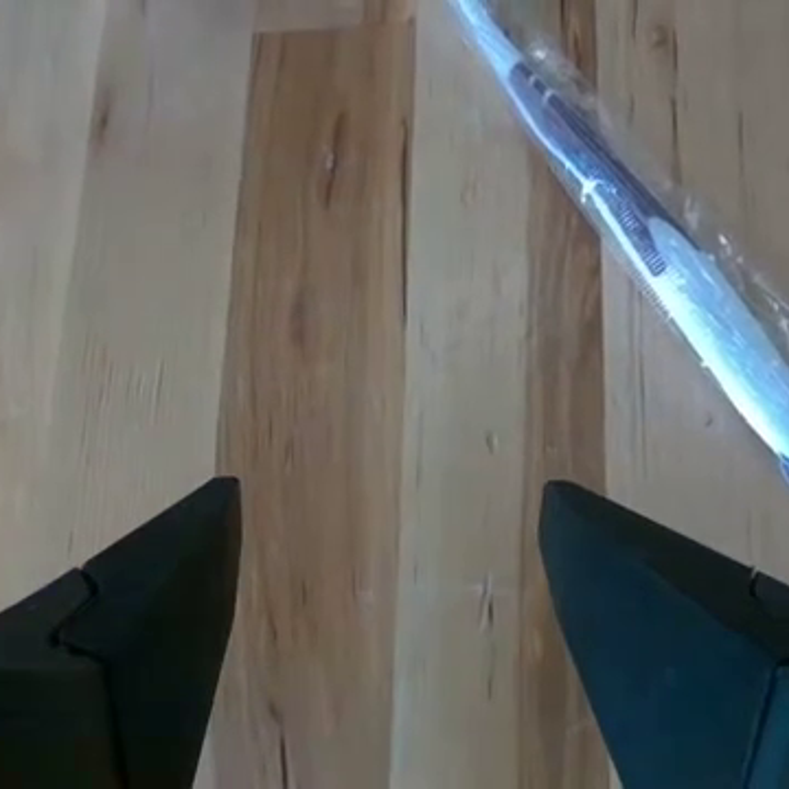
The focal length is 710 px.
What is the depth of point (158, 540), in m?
0.083
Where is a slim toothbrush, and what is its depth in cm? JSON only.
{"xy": [693, 292], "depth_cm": 14.7}
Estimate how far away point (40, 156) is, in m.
0.194
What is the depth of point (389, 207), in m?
0.174
